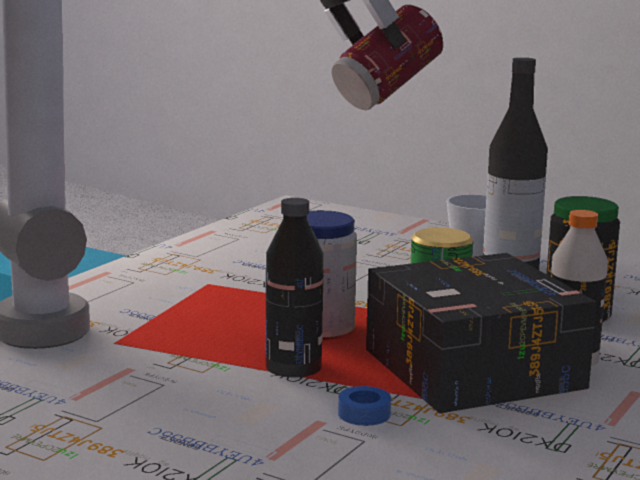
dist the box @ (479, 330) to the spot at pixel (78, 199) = 412 centimeters.
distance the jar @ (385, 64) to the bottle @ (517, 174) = 22 centimeters.
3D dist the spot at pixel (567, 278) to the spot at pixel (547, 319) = 10 centimeters.
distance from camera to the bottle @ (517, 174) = 151 centimeters.
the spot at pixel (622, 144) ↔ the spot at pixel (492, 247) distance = 220 centimeters.
